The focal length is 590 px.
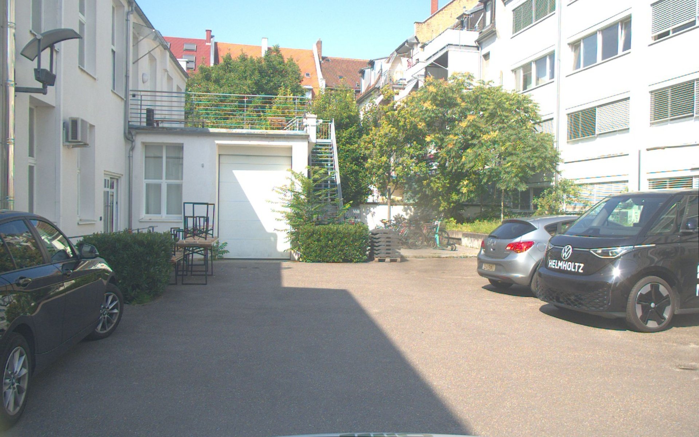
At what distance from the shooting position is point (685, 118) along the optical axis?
20232 mm

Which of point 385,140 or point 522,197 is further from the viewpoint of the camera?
point 522,197

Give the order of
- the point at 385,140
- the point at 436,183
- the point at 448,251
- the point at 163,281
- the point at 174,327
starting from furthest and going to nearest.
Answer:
the point at 436,183 → the point at 385,140 → the point at 448,251 → the point at 163,281 → the point at 174,327

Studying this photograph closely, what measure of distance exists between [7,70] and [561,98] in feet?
76.1

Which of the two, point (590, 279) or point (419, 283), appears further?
point (419, 283)

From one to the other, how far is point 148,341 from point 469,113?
21.7 meters

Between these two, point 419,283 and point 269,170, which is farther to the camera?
point 269,170

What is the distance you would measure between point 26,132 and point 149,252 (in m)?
4.24

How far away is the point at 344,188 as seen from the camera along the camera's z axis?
99.2 ft

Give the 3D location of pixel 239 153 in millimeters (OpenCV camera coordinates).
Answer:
(-3886, -1965, 19735)

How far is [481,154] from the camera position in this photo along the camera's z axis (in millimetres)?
24096

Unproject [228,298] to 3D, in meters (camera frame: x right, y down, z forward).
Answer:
(-2.14, 1.34, 9.88)

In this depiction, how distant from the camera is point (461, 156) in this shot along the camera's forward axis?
26374 mm

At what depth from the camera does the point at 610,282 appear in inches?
309

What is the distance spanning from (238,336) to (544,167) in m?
19.8

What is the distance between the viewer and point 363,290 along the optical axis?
37.0 feet

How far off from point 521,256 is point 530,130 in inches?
674

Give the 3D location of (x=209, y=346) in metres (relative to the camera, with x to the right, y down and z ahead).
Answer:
(-1.59, 1.37, 6.43)

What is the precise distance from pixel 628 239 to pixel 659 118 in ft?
51.7

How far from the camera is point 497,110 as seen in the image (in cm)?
2581

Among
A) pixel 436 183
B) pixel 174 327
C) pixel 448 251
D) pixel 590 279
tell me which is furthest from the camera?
pixel 436 183

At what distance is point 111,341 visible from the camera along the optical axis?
6637 millimetres

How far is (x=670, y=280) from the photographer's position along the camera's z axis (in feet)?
26.0
